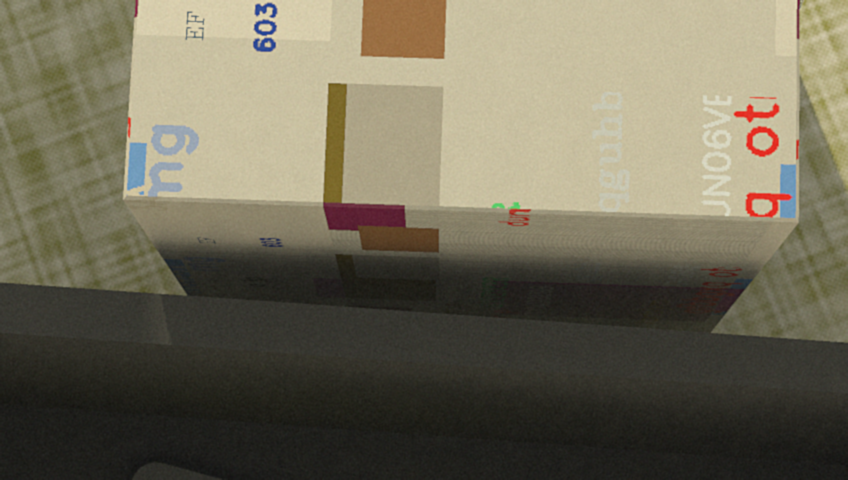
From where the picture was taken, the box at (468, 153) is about 50 centimetres away.
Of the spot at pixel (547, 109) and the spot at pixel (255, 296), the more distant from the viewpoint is the spot at pixel (255, 296).
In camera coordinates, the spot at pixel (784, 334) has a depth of 71 centimetres.
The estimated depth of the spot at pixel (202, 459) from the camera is 70 centimetres.
